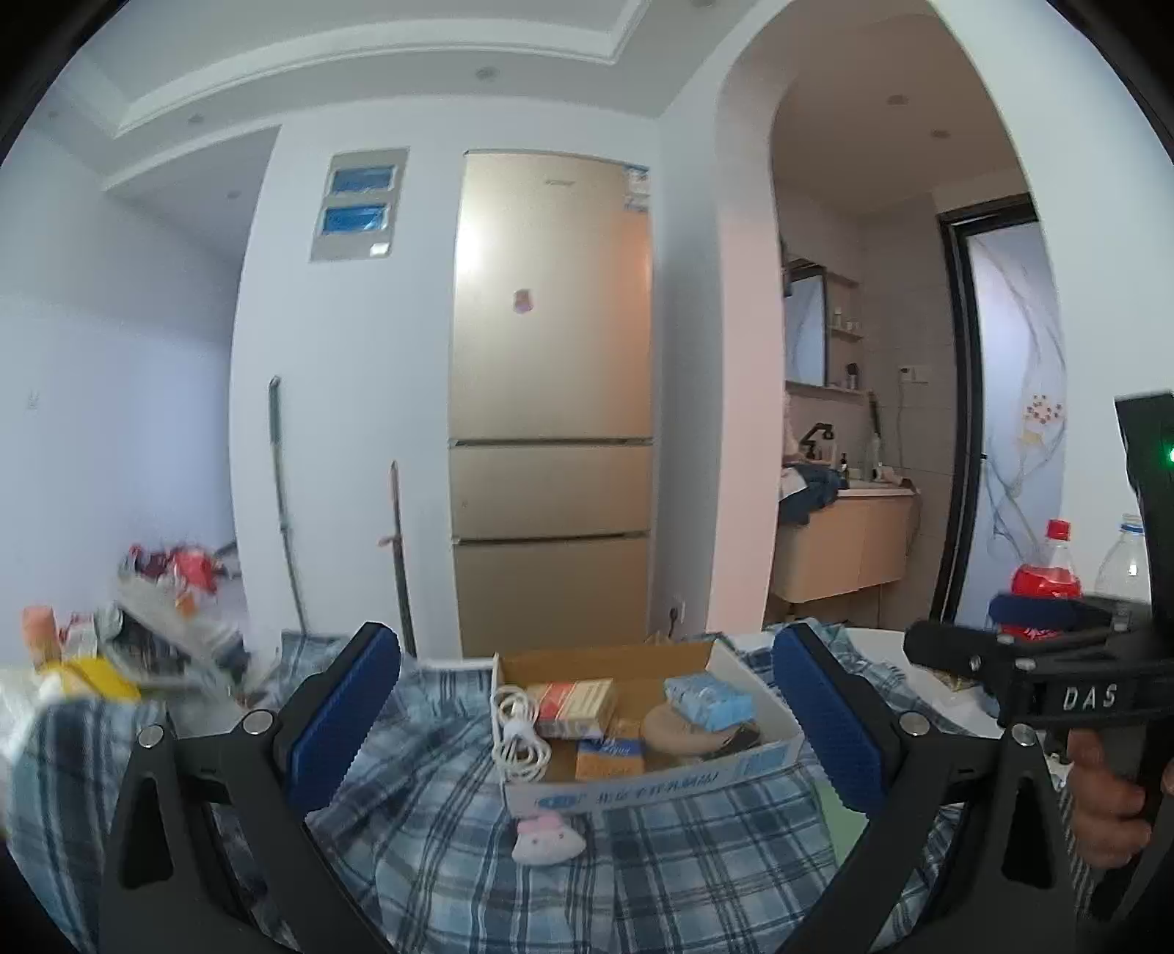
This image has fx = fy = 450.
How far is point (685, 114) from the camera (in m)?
1.277
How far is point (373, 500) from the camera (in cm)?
150.2
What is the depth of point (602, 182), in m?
1.030
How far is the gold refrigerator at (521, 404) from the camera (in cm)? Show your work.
True size ≈ 51.1 cm
Opposite edges: (450, 404), (651, 404)
Size in pixels = 651 - 450 = 201 px
Depth = focal length × true size / size in pixels = 450 × 51.1 / 201 = 114.4 cm
